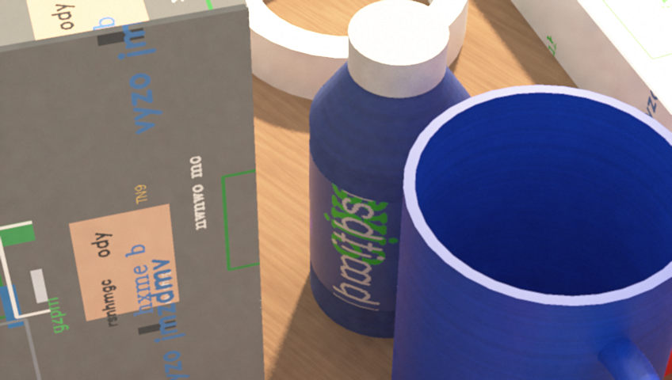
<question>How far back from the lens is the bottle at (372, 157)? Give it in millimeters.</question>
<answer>445 millimeters</answer>
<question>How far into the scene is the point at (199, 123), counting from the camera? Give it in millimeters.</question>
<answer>308 millimeters</answer>
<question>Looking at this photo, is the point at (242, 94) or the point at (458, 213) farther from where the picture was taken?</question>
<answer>The point at (458, 213)</answer>
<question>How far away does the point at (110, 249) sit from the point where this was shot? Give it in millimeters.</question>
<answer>327 millimeters</answer>
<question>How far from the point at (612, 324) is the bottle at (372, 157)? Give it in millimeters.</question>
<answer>101 millimeters</answer>
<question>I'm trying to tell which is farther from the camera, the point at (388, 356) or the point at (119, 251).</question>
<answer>The point at (388, 356)</answer>
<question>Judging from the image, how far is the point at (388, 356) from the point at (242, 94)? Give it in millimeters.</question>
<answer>210 millimeters</answer>
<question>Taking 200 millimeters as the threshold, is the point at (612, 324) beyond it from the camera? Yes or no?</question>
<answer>Yes</answer>
